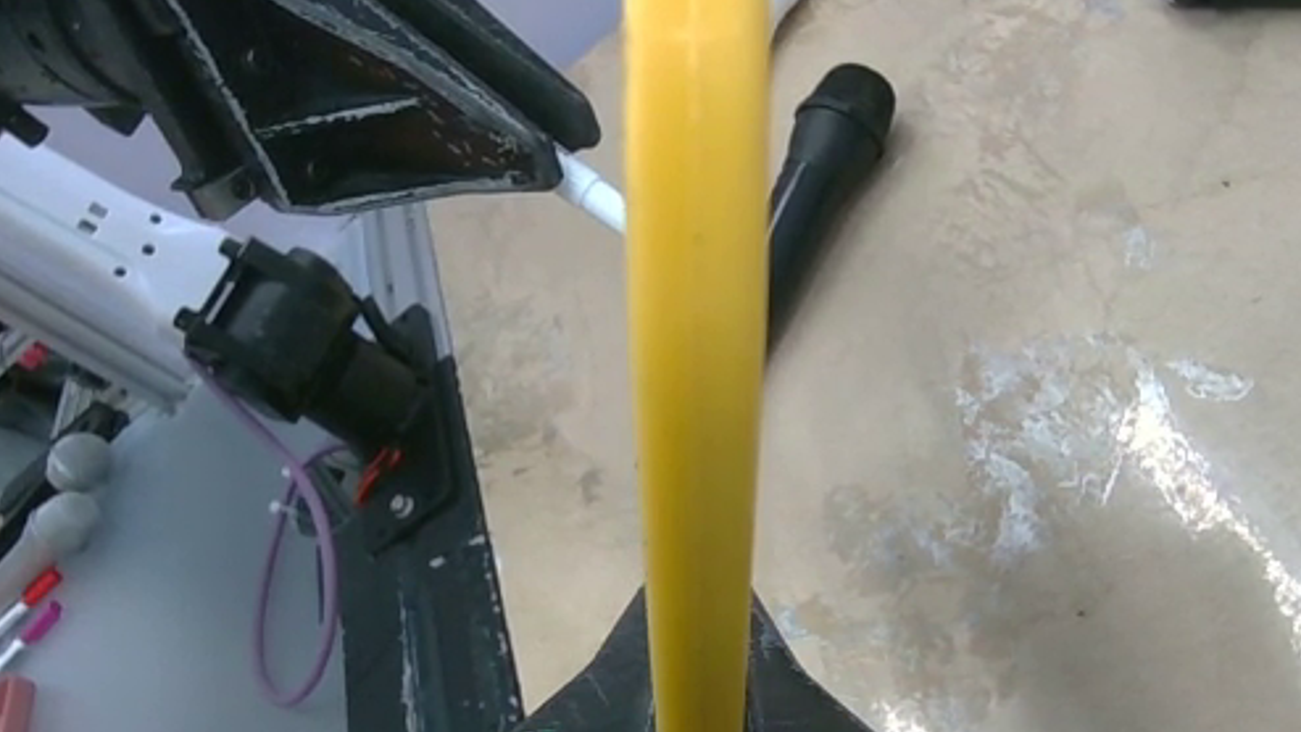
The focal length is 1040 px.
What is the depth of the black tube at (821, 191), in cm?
51.8
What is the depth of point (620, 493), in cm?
53.2
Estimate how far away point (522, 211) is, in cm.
71.7
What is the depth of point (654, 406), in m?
0.062
